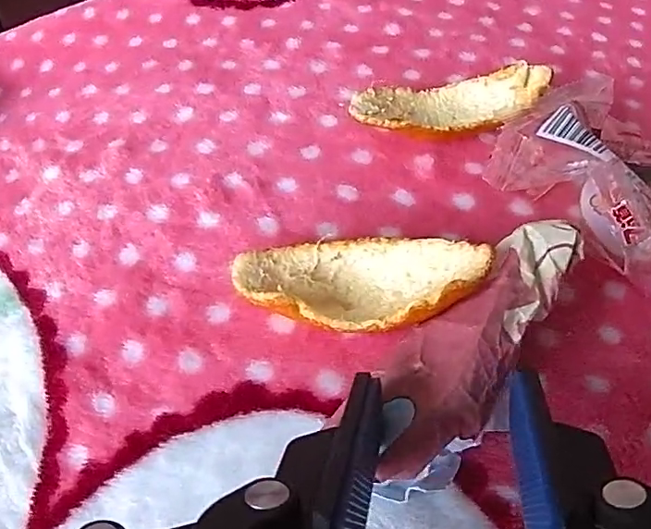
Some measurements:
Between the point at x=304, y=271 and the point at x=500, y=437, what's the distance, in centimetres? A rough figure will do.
Around 7 cm.
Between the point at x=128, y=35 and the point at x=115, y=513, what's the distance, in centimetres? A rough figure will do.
Around 20 cm.
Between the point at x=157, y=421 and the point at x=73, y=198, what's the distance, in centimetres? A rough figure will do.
Around 9 cm.
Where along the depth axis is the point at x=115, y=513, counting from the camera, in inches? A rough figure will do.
Somewhere near 5 in.
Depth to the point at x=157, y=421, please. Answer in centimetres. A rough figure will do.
Somewhere near 14 cm.
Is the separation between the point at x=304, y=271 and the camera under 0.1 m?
no
